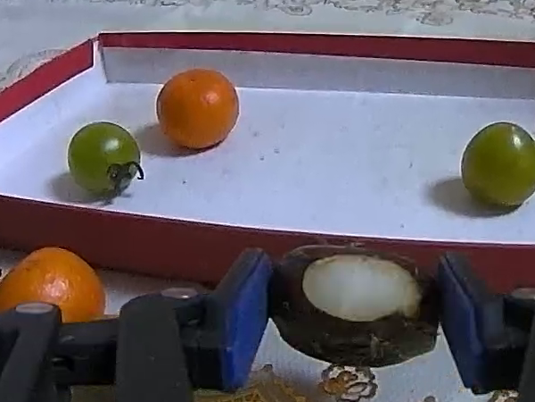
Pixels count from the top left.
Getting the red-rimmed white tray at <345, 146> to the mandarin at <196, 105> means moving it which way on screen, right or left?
left
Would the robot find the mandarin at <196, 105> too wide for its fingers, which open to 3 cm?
yep
